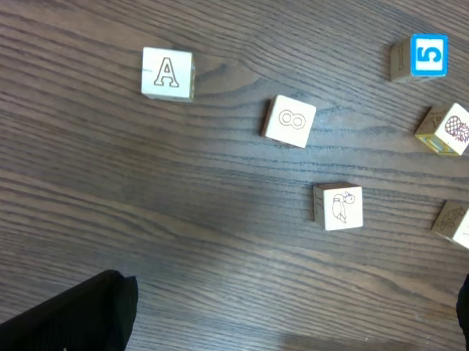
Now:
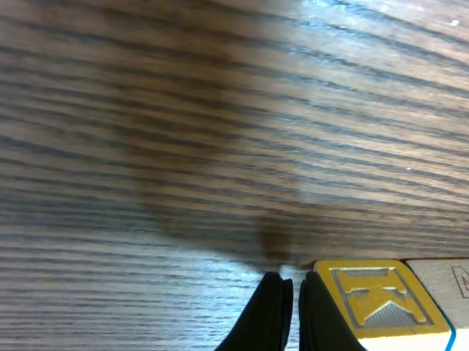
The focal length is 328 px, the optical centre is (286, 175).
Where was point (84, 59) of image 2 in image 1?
[236, 278]
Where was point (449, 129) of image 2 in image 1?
[340, 306]
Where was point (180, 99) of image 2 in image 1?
[259, 290]
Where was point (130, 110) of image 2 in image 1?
[244, 292]
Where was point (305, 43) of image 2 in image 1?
[297, 278]
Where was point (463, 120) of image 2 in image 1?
[344, 304]
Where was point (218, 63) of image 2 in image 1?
[272, 282]
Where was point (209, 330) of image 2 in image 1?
out of view
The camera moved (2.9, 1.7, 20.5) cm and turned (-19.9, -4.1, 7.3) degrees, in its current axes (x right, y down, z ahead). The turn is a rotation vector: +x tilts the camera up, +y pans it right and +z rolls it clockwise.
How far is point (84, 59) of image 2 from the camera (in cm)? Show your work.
In image 1: (236, 278)
Lens distortion: small
Corrected for the turn = (236, 278) rotated by (19.9, 4.1, -7.3) degrees = (267, 165)
Shift in x = 267 - 84 = 183 px
Pixels from centre = 267 - 286 = -19 px
Depth = (focal length · move right - pixels from centre · move ahead) / shift = (328 · 2.9 - (-19) · 20.5) / 183 = (951.2 - (-389.5)) / 183 = 1340.7 / 183 = 7.3 cm
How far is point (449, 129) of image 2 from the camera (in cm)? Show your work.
In image 1: (340, 306)
Lens distortion: small
Corrected for the turn = (340, 306) rotated by (19.9, 4.1, -7.3) degrees = (368, 178)
Shift in x = 368 - 449 = -81 px
Pixels from centre = 368 - 286 = 82 px
Depth = (focal length · move right - pixels from centre · move ahead) / shift = (328 · 2.9 - 82 · 20.5) / (-81) = (951.2 - 1681) / (-81) = -729.8 / (-81) = 9.0 cm
